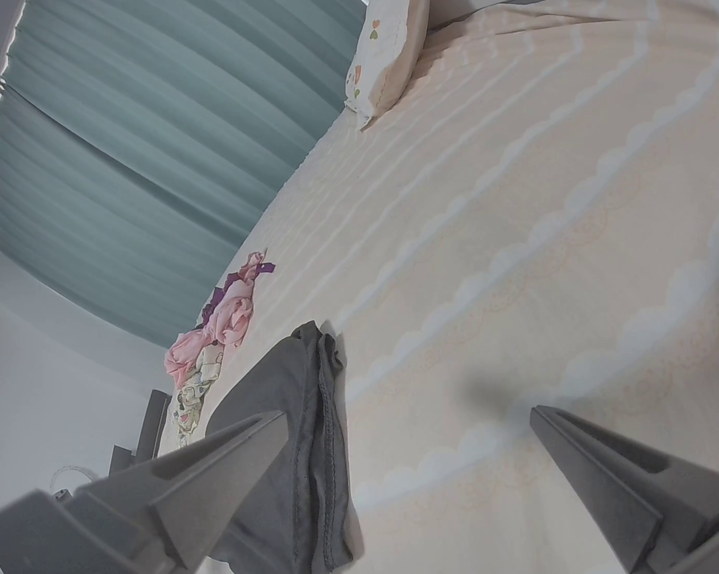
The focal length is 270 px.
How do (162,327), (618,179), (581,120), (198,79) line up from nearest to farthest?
(618,179)
(581,120)
(198,79)
(162,327)

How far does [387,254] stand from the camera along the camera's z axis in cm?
24.3

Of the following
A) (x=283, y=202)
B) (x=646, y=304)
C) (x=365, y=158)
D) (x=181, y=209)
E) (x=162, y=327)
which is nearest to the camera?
(x=646, y=304)

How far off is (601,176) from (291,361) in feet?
0.90

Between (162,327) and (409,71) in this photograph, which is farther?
(162,327)

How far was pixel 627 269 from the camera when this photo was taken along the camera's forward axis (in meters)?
0.08

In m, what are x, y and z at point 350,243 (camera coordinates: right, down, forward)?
(-0.011, -0.052, 0.318)

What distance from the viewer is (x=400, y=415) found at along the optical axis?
0.15 meters

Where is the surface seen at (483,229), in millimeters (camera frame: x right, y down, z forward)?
(82, -39, 164)

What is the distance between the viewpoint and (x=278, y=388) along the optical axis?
0.772 feet

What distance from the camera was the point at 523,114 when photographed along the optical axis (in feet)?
0.58

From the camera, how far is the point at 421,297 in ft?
0.60

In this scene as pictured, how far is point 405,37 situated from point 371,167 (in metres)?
0.30

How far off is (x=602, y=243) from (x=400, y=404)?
0.14 meters

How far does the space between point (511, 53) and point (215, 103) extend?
1573 millimetres

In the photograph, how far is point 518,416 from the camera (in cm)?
9.8

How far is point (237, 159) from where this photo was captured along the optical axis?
1.46m

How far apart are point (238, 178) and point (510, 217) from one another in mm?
1745

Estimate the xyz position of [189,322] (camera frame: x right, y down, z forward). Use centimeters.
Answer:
(-159.2, 32.6, 232.5)

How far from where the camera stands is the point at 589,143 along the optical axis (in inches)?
4.63

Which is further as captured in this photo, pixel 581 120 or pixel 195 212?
pixel 195 212

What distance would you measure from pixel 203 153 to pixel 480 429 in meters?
1.84

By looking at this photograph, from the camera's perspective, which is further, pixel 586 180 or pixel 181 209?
pixel 181 209
